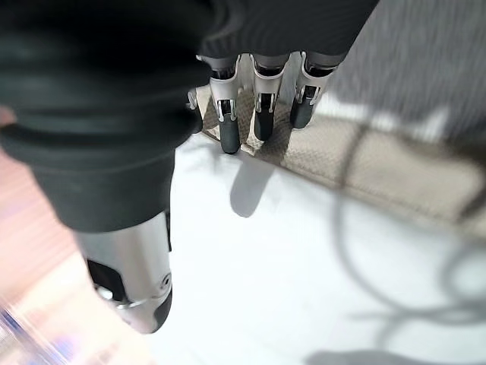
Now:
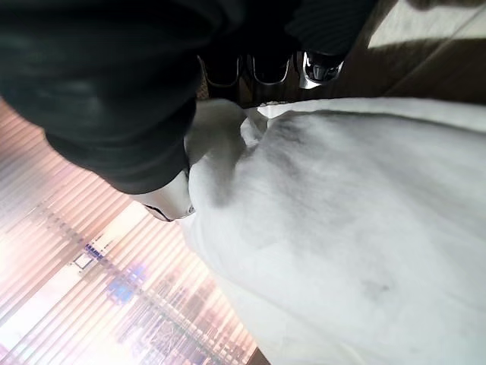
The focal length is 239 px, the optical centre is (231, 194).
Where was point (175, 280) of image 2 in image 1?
[110, 358]
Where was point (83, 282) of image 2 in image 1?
out of view
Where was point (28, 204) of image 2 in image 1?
out of view
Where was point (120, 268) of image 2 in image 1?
[41, 344]
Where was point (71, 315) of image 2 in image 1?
out of view
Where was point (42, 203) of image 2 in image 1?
out of view
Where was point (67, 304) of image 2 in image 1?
out of view
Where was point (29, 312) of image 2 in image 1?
out of view
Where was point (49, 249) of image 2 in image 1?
out of view
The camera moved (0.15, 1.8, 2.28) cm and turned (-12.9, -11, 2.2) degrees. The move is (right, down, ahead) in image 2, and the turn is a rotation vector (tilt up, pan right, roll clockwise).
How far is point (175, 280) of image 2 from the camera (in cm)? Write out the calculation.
Match in image 1: (110, 358)
Lens distortion: small
With the camera's turn undone = (110, 358) rotated by (12.9, 11, -2.2) degrees = (177, 284)
Disparity in y = 284 - 280 = 4 px, too small to triangulate
Depth by eye ≈ 82.4 cm
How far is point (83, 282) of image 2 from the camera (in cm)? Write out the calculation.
Match in image 1: out of view, so can't triangulate
Depth by eye ≈ 71.9 cm
